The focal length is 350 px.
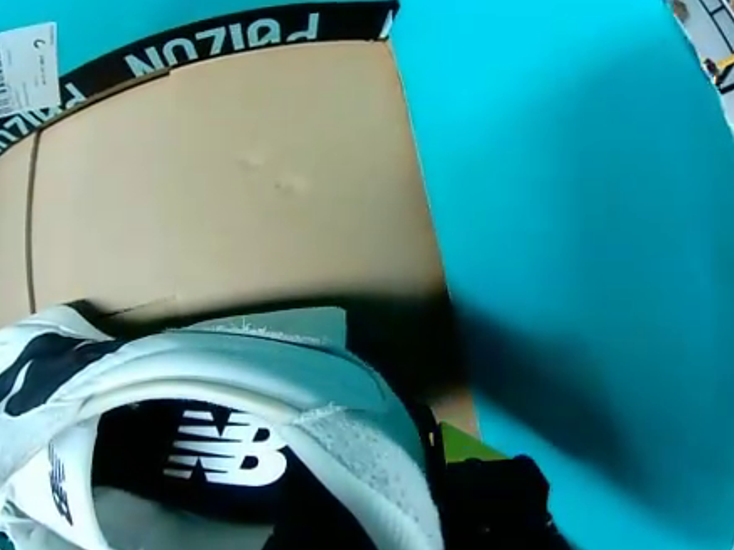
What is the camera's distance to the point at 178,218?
162mm

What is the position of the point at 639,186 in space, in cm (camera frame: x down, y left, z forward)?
(-2.0, -5.8, 5.8)

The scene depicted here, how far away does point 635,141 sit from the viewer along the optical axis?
0.055 metres

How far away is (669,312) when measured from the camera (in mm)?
55

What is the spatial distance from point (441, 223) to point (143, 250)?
0.510ft

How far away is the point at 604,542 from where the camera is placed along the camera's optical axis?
0.075 meters

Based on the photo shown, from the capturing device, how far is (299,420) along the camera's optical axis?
0.217 ft

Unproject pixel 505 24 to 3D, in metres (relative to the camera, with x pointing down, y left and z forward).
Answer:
(-0.082, -0.040, 0.086)

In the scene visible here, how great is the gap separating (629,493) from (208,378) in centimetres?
11.9

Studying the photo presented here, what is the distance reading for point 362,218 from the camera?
174mm

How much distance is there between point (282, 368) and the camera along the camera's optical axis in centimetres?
7.6

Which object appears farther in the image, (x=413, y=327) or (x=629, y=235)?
(x=413, y=327)

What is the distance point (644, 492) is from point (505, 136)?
0.392 ft

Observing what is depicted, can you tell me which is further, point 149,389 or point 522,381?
point 522,381

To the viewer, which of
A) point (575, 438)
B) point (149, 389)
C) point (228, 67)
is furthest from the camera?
point (228, 67)

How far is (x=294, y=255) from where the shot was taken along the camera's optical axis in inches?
6.63

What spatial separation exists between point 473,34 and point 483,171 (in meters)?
0.055

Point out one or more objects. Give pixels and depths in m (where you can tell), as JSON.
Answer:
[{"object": "teal shoebox", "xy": [578, 218], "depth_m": 0.079}, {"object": "white shoe", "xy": [191, 453]}]
